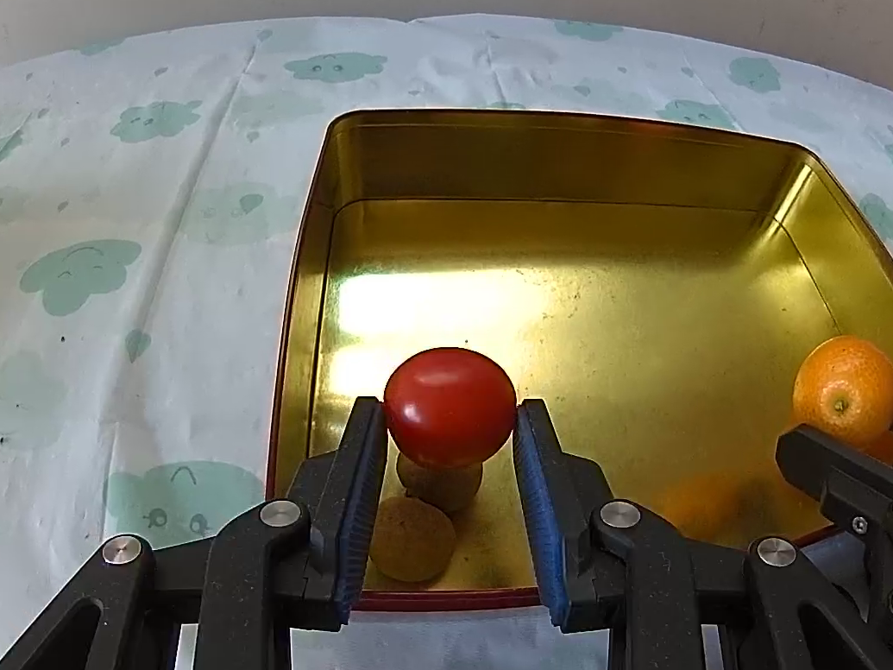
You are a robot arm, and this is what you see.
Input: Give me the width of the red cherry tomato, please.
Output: 1.1 in
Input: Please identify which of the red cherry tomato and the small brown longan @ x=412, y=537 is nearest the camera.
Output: the red cherry tomato
